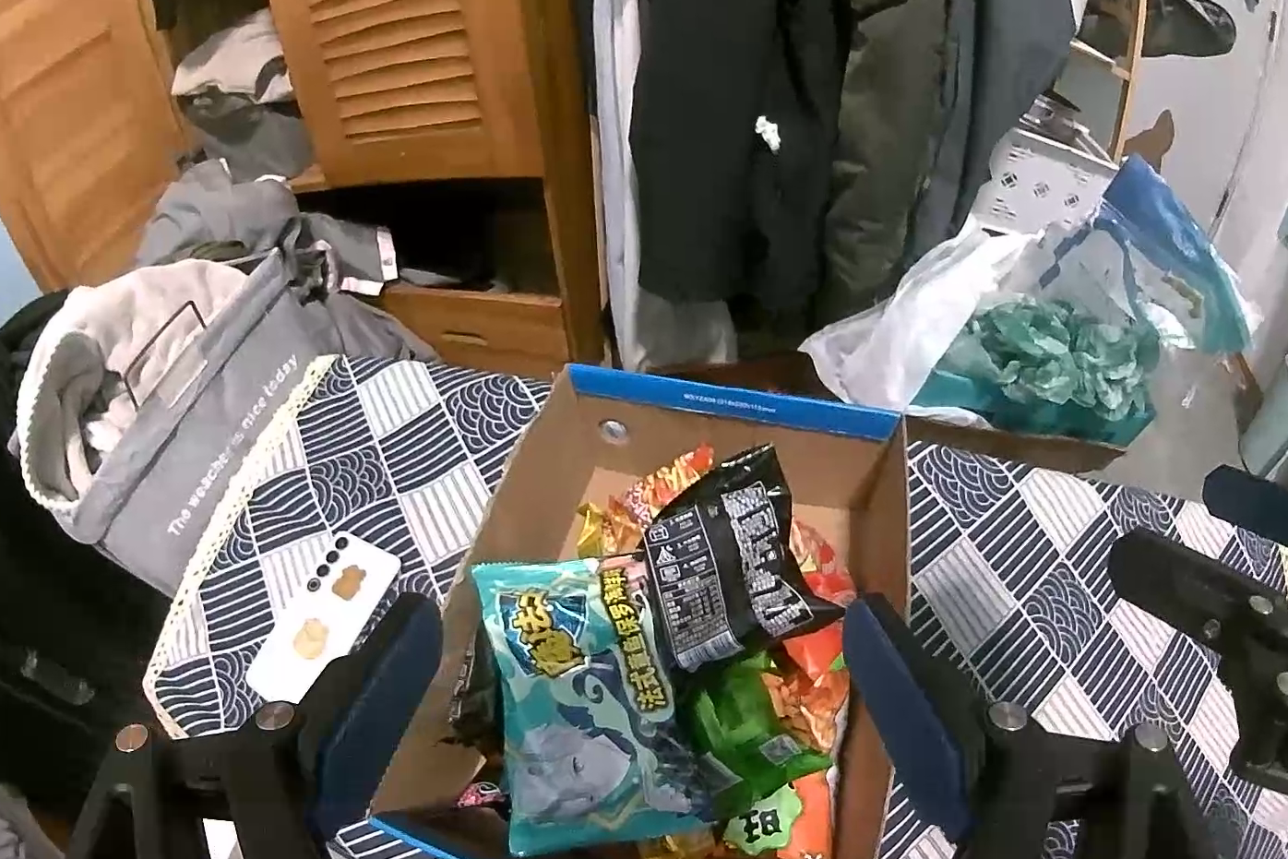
<question>In this image, is the black bag located at x=732, y=560 narrower than 20 cm?
[A] No
[B] Yes</question>
<answer>B</answer>
<question>I'm wondering how far the blue-rimmed cardboard box located at x=741, y=412 is from the white phone located at x=326, y=625.
[A] 16.9 cm
[B] 34.7 cm</question>
<answer>B</answer>
<question>Determine the distance from the teal bag located at x=579, y=698 to the navy patterned cloth located at x=1059, y=578.
[A] 39.0 cm
[B] 24.2 cm</question>
<answer>A</answer>
<question>Could you work out the distance between the grey laundry basket located at x=173, y=412 and the black bag located at x=732, y=560?
[A] 48.1 cm
[B] 12.6 cm
[C] 24.6 cm</question>
<answer>A</answer>
